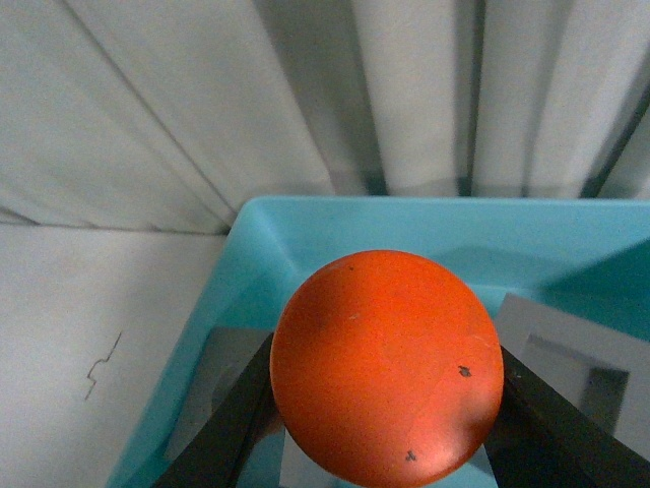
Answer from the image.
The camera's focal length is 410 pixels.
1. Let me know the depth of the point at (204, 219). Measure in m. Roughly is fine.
Relative to the camera, the point at (204, 219) sits at a depth of 0.44 meters.
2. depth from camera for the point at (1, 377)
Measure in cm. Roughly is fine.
The distance between the lens and the point at (1, 377) is 44 centimeters.
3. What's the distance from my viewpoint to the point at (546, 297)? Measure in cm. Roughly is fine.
The range from the camera to the point at (546, 297) is 32 centimeters.
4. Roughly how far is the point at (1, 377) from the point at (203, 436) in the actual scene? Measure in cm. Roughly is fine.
Between the point at (1, 377) and the point at (203, 436), the distance is 52 centimeters.
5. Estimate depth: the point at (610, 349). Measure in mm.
Measured from the camera, the point at (610, 349) is 215 millimeters away.
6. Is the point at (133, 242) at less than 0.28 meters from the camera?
no
